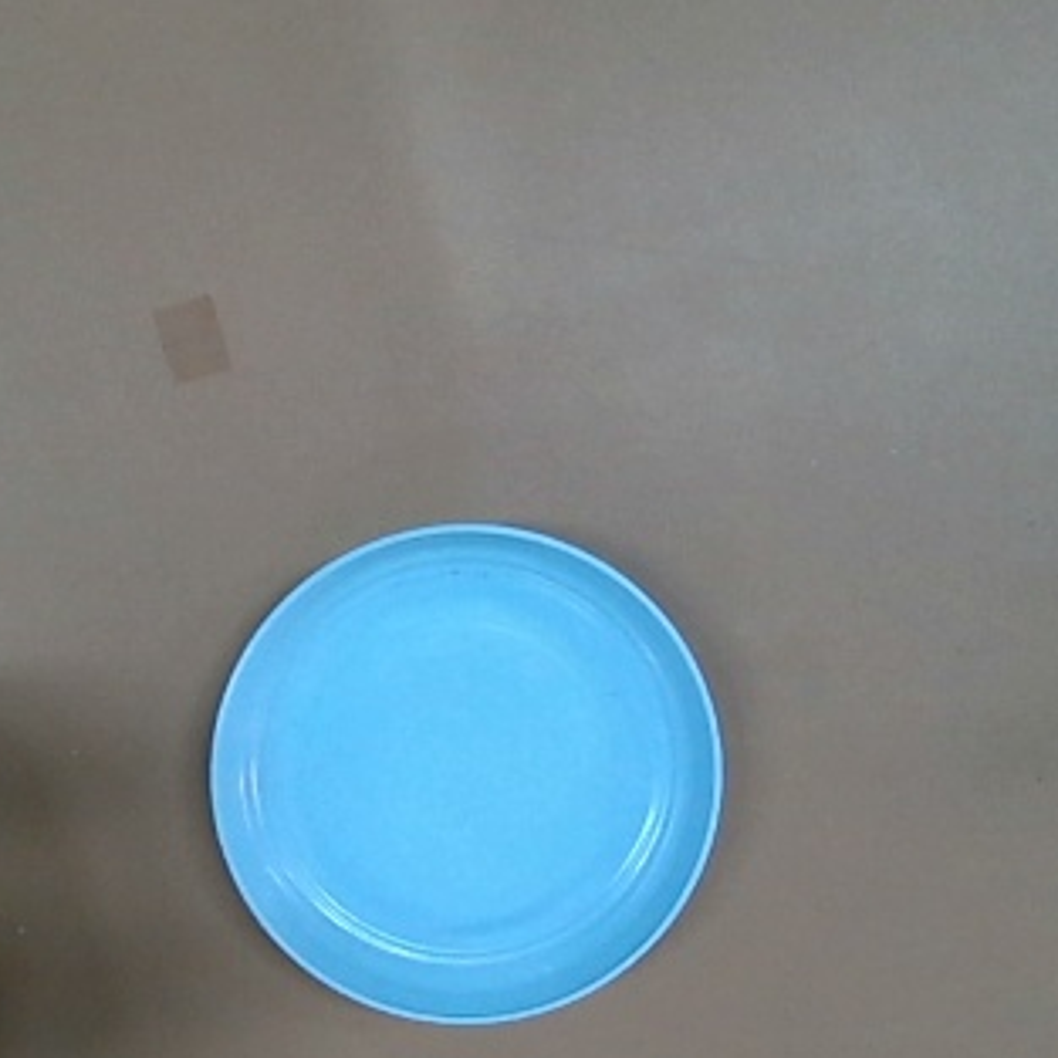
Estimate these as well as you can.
Looking at the blue plate at x=464, y=735, how wide is it? Give it in cm. No need to be exact.
20cm
